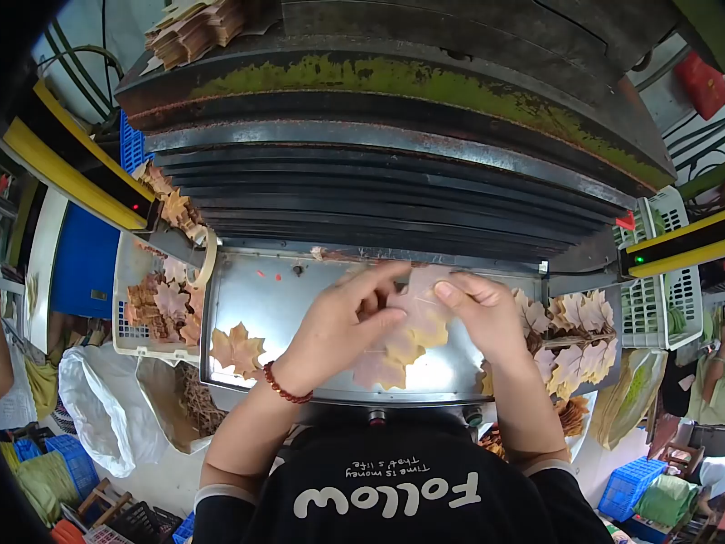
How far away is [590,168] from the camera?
15.9 cm

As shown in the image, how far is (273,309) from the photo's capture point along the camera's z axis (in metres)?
0.372

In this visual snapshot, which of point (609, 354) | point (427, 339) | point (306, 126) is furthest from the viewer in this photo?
point (609, 354)

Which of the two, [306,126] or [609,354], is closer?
[306,126]

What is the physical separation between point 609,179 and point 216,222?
421 millimetres

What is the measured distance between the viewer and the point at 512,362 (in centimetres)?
23.3

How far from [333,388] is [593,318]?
42.5 cm

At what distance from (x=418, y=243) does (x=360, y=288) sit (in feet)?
0.464

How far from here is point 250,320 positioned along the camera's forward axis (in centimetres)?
36.9

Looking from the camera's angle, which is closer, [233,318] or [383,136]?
[383,136]

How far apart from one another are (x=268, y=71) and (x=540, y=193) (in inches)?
9.16

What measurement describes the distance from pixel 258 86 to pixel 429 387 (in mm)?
393

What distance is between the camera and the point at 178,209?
52.3 cm

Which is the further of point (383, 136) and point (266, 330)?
point (266, 330)

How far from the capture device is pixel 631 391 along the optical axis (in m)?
0.531

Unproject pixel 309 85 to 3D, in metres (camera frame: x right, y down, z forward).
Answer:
(-0.035, -0.110, 0.137)

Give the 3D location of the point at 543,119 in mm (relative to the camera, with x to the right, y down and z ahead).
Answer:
(114, -102, 132)

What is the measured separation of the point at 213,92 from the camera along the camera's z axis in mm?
135

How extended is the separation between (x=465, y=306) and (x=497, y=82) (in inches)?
7.84

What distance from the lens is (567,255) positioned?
0.413 meters

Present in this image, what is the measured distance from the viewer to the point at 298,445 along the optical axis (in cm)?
43.5

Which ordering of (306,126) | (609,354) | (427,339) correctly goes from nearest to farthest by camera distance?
(306,126) → (427,339) → (609,354)

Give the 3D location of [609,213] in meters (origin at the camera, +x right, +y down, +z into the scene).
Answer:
(0.253, -0.064, 0.200)
